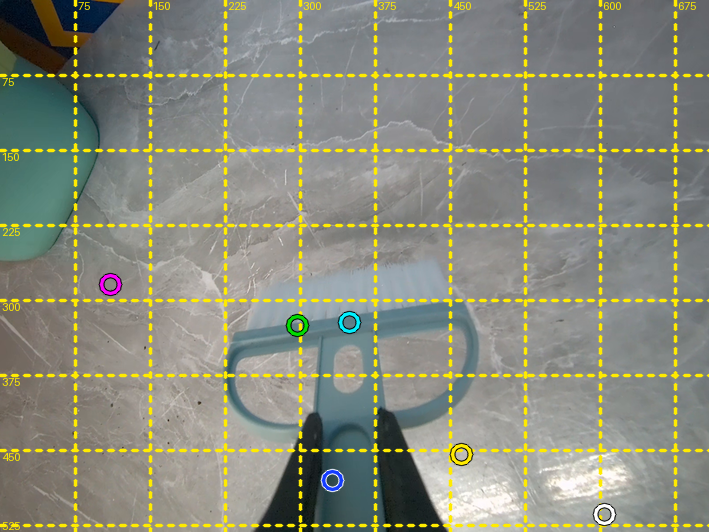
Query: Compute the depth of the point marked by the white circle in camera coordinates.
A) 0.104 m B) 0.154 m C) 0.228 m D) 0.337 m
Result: B
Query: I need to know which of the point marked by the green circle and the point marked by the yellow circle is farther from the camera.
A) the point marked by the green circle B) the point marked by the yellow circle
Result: B
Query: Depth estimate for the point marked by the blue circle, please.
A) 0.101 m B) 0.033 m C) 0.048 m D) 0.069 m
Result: D
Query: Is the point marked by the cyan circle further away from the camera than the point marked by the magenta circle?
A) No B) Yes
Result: A
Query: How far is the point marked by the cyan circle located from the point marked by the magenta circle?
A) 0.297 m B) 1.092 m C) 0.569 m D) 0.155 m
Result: A
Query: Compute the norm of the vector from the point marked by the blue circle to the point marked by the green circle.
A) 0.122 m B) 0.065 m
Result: B
